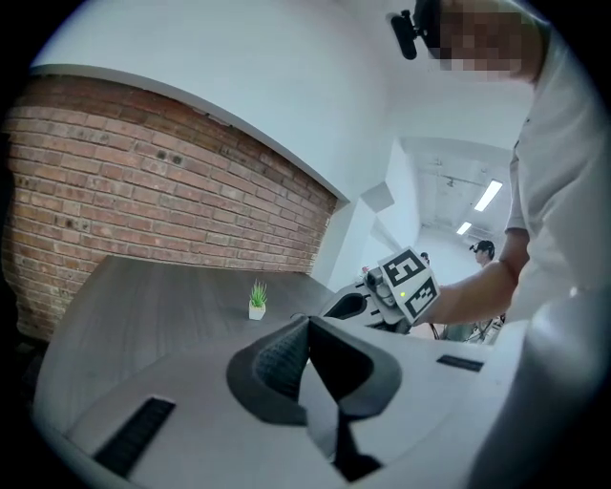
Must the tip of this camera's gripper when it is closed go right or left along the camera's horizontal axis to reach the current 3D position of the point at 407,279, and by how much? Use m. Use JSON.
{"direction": "right", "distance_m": 0.126}

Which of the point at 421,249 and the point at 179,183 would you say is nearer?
the point at 179,183

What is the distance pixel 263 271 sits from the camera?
0.891 m

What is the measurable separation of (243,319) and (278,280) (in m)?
0.432

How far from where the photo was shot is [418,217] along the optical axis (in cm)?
371.9

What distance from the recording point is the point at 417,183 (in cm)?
267.3

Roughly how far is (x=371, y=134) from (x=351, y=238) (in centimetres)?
94.8

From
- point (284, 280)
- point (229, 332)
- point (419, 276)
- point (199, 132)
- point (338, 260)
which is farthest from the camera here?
point (338, 260)

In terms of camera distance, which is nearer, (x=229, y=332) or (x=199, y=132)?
(x=229, y=332)

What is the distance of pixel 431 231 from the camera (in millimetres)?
4499

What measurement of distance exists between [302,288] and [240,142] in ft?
2.808

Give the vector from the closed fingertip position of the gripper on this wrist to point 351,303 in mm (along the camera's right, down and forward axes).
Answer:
(71, 48, 122)

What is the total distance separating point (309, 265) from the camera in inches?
47.93

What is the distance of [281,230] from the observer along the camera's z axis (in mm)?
911

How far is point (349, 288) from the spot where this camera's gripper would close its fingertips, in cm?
15.4

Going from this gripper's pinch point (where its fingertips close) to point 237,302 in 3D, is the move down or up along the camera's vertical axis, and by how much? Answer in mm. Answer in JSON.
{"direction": "down", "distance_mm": 165}

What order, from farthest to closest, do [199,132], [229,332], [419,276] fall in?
1. [199,132]
2. [229,332]
3. [419,276]

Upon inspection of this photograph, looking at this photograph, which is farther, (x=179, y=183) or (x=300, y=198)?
(x=300, y=198)

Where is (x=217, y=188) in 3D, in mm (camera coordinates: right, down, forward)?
(-413, -261, 586)

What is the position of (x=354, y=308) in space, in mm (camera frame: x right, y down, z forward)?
(85, 111, 233)

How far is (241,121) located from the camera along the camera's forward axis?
45.6cm

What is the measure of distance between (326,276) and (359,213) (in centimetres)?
58.5

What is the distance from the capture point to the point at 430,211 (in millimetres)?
3722

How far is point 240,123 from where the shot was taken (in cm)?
46.9

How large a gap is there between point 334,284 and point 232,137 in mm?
1226

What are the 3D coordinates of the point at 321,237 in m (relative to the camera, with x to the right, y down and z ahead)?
(0.129, -0.062, 1.207)

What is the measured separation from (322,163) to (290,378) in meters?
0.910
